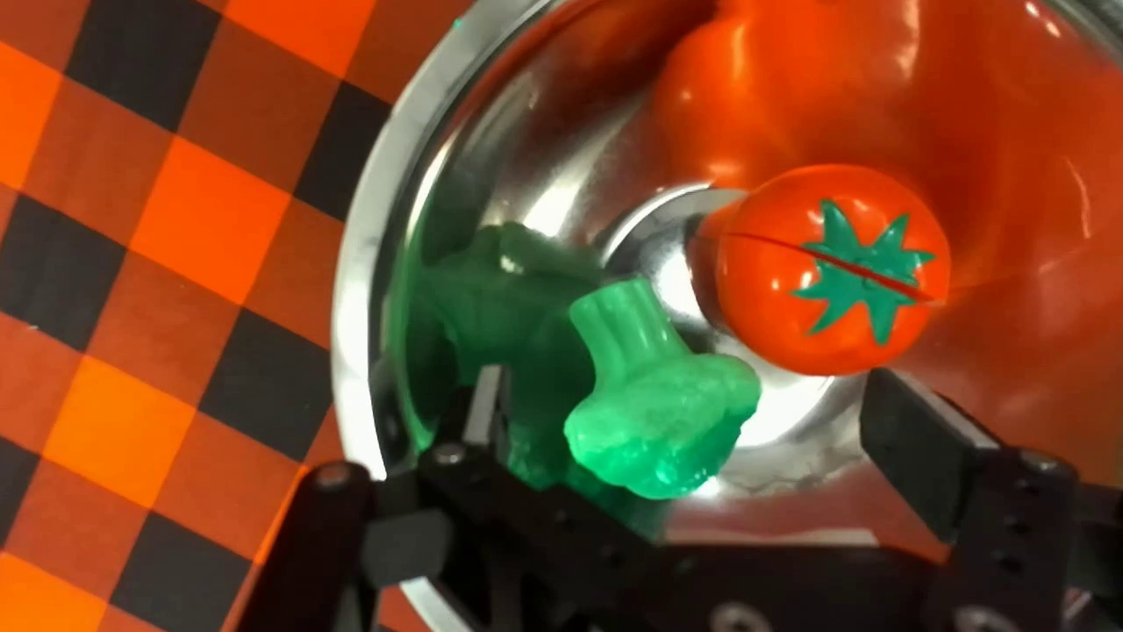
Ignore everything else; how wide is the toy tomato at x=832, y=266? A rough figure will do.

~0.05 m

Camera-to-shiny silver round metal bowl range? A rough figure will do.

~0.16 m

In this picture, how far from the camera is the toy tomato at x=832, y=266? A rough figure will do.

~0.15 m

